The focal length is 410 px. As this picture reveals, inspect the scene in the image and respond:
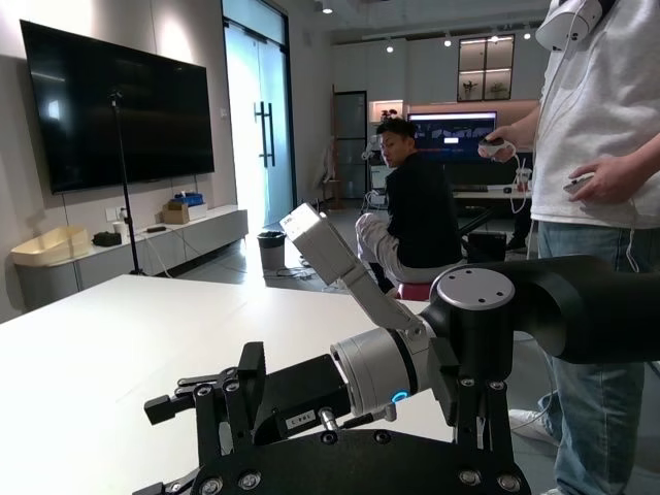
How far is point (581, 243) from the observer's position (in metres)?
0.852

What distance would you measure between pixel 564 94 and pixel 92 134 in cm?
288.7

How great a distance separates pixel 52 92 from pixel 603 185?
297.2 cm

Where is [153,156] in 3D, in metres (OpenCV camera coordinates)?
(-1.429, -0.775, 3.258)

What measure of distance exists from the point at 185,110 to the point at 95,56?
87.1cm

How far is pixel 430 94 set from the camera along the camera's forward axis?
6.051 meters

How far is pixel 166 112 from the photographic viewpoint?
131.85 inches

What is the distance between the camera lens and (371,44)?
599.7cm

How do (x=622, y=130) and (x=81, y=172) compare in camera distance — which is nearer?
(x=622, y=130)

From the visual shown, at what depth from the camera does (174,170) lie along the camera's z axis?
11.492ft

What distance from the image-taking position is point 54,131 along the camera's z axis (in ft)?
8.329

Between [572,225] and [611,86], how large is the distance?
0.279m

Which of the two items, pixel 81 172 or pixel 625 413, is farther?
pixel 81 172

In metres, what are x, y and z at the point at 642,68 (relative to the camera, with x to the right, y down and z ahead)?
(0.584, -0.343, 0.751)

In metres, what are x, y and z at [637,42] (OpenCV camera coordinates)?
(0.569, -0.388, 0.745)

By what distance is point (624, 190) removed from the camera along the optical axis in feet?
2.473

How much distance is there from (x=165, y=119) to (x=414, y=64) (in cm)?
411.1

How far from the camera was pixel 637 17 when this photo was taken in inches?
29.19

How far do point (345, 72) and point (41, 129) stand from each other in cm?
456.9

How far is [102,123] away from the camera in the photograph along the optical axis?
281.6cm

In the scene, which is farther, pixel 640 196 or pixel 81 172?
pixel 81 172
